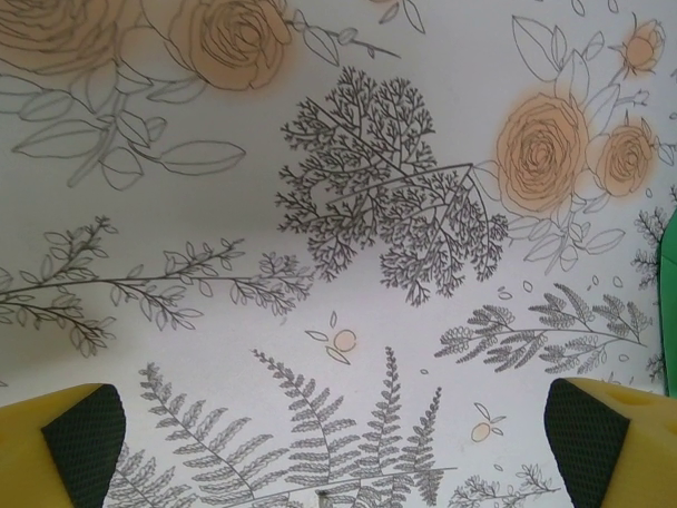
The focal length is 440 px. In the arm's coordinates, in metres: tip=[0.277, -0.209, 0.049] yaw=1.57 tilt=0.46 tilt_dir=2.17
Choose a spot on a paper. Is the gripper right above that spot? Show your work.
Paper: at (326, 213)
Spot straight below the gripper: (285, 337)
Gap right in the image: about 0.013 m
Gap up in the image: about 0.036 m
Image right, in the arm's axes = (cos(yaw), sin(yaw)) = (cos(1.57), sin(1.57)) = (0.001, 1.000)
Image up, in the arm's axes = (-sin(yaw), cos(yaw)) = (-1.000, 0.001)
Move = gap right * image right + gap up * image up = 0.013 * (0.001, 1.000) + 0.036 * (-1.000, 0.001) = (-0.036, 0.013) m
New position = tip + move = (0.277, -0.209) + (-0.036, 0.013) = (0.241, -0.196) m
Distance to move = sqrt((-0.036)^2 + 0.013^2) = 0.038 m
Lined up (within 0.02 m)? 0.038 >= 0.02, so no
